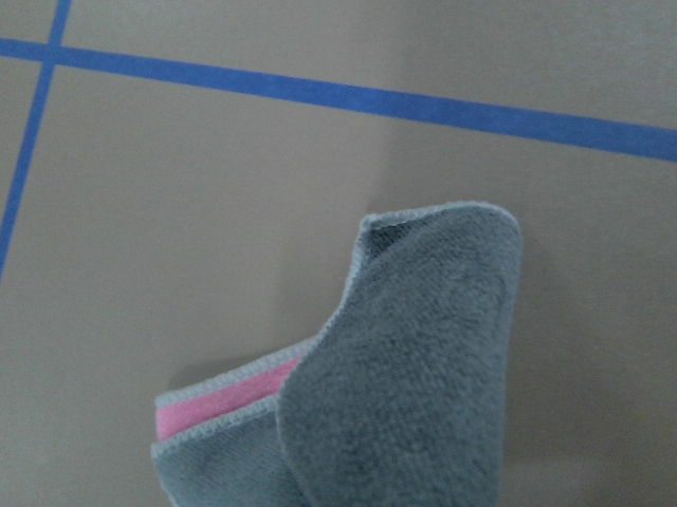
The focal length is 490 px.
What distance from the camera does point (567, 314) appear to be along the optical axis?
0.163 m

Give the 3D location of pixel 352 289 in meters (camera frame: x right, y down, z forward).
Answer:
(0.004, 0.013, 0.161)

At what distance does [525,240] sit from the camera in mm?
169

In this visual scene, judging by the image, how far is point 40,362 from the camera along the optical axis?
0.812 feet

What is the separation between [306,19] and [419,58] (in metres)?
0.054

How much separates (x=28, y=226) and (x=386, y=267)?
20.5cm

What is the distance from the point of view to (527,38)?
173mm

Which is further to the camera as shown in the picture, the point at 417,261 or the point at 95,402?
the point at 95,402

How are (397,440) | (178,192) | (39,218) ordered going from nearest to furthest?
(397,440)
(178,192)
(39,218)

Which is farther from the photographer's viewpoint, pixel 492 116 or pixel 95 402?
pixel 95 402

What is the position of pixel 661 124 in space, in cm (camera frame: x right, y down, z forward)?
(10.4, -4.1, 15.7)

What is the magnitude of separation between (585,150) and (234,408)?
163mm

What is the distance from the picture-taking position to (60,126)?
25.3 cm

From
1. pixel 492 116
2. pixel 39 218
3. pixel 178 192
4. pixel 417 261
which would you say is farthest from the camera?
pixel 39 218

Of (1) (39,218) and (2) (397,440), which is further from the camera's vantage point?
(1) (39,218)

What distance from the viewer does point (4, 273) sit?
0.261 meters

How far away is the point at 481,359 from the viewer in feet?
0.452

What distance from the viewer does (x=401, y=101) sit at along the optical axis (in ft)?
0.618

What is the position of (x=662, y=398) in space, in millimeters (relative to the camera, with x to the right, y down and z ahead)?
(101, 46, 152)

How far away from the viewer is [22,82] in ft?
0.871

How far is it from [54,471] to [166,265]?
120mm

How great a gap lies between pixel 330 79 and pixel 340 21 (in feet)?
0.079

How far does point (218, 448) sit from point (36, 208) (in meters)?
0.163
